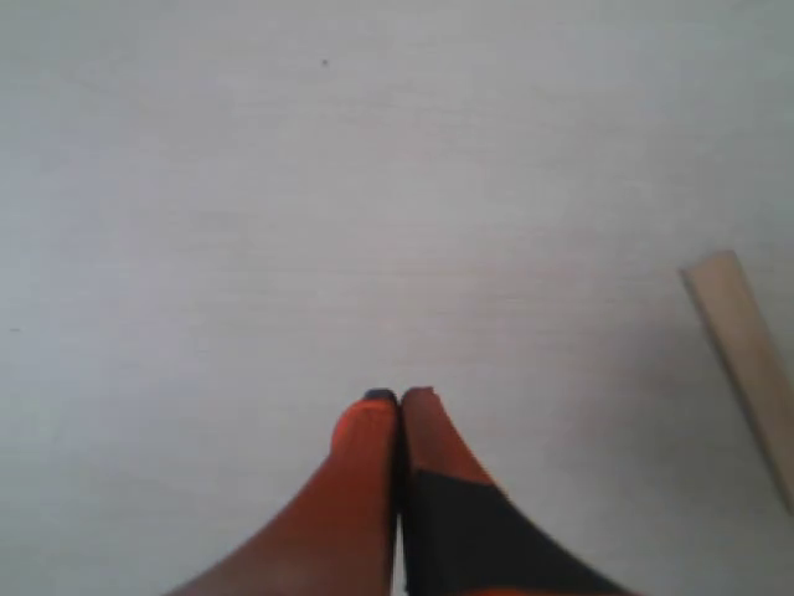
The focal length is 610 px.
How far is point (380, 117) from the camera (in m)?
0.240
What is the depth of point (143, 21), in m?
0.235
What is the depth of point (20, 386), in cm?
22.9
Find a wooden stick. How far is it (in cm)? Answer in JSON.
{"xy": [717, 282], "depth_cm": 24.4}
